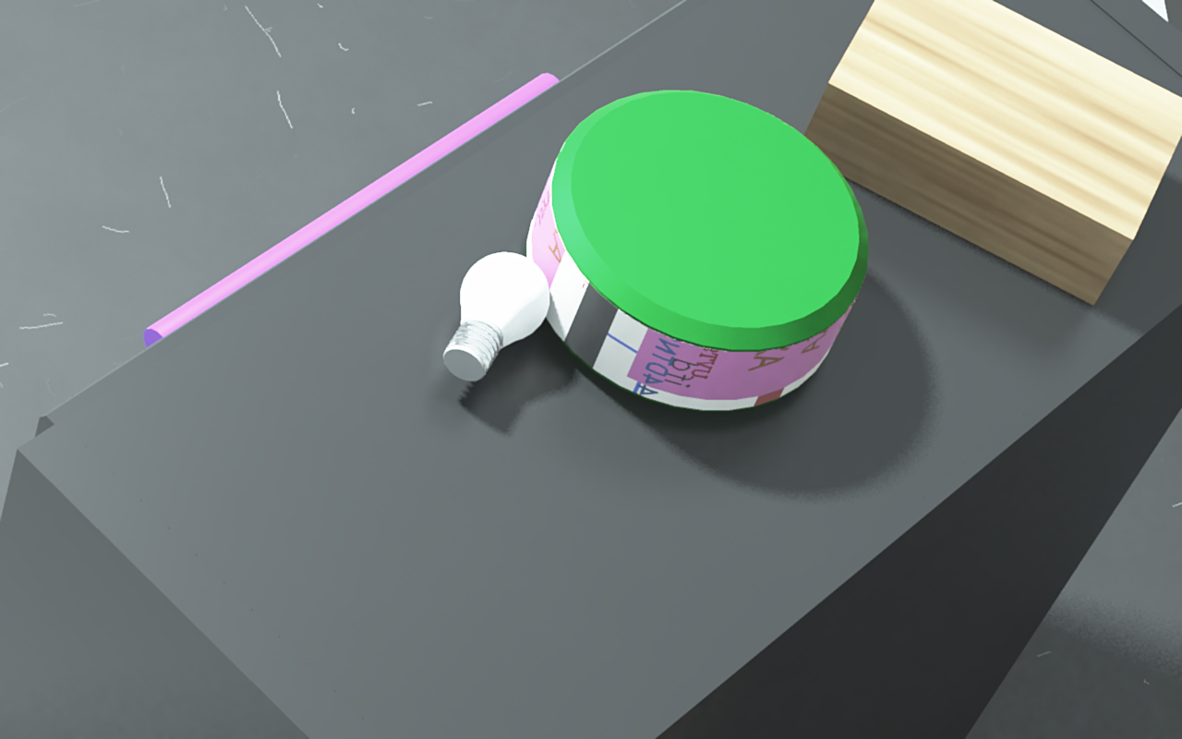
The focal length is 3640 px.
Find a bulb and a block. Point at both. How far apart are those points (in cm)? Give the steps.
Bulb: at (496, 311), depth ≈ 91.5 cm
Block: at (1000, 134), depth ≈ 98.3 cm
Offset in the image plane ≈ 14.3 cm
Depth offset = 98.3 - 91.5 = 6.8 cm
Straight-line distance = sqrt(offset in the image plane^2 + depth offset^2) = sqrt(14.3^2 + 6.8^2) = 15.8 cm
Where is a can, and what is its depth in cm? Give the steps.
Pixel: (697, 250)
Edges: (546, 184), (845, 318)
Size in pixels = sqrt((845 - 546)^2 + (318 - 184)^2) = 328 px
True size ≈ 8.4 cm
Distance = focal length * true size / size in pixels = 3640 * 8.4 / 328 = 93.2 cm
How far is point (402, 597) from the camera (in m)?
0.879
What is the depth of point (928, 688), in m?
1.144
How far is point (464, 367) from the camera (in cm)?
91.2
